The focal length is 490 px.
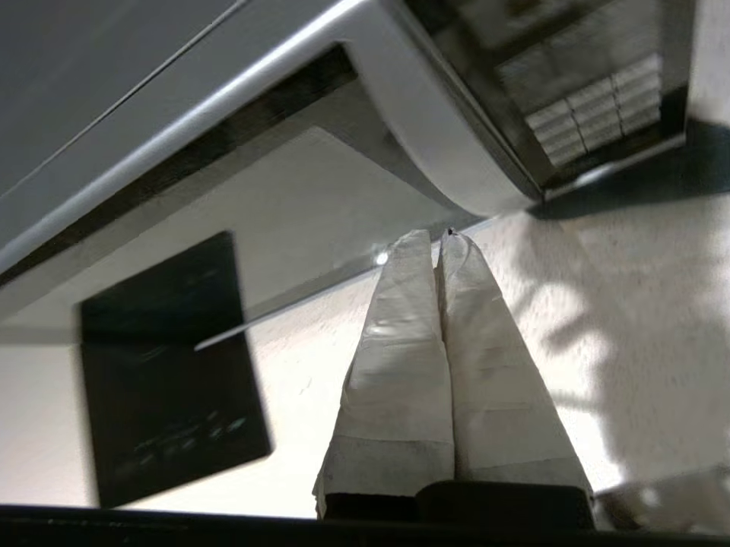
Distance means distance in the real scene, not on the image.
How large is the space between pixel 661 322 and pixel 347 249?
23.0 cm

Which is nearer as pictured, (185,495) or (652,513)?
(652,513)

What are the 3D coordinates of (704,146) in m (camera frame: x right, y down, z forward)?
(0.234, -0.088, 0.323)

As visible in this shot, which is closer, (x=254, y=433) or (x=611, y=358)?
(x=611, y=358)

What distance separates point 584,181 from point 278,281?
0.251 meters

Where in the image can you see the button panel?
(579, 107)

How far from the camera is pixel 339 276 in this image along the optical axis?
0.434 meters

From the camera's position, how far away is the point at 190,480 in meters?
0.546

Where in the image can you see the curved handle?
(428, 143)

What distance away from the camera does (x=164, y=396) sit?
57.7 cm

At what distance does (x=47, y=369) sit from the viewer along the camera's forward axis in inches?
29.20

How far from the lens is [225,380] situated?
1.737ft

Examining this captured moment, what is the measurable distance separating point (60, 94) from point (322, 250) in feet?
0.593

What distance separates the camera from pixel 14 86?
10.78 inches

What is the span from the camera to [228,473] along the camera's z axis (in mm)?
518

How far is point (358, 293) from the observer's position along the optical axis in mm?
459

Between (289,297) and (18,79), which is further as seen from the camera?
(289,297)

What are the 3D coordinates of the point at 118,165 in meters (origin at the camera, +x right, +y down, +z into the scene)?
(-0.106, -0.046, 0.212)

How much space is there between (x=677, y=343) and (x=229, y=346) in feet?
1.372
